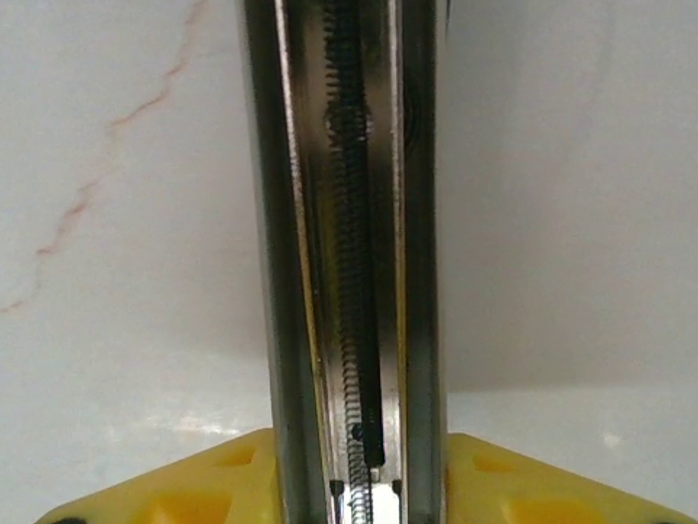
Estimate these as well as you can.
### farther from camera: point x=196, y=140 than point x=428, y=466?
yes

### Tell me which of point x=563, y=437 and point x=559, y=504 is more distant from the lens. Answer in a sentence.
Between point x=563, y=437 and point x=559, y=504, the more distant from the lens is point x=563, y=437.

### I need the actual distance from point x=559, y=504 to point x=319, y=338, not the on-screen one. Answer in cm. Answer in a sentence.
The actual distance between point x=559, y=504 and point x=319, y=338 is close to 3.6 centimeters.

### If you measured from the camera, would point x=319, y=338 or point x=199, y=74 be closer? Answer in a sentence.
Measured from the camera, the closer of point x=319, y=338 and point x=199, y=74 is point x=319, y=338.

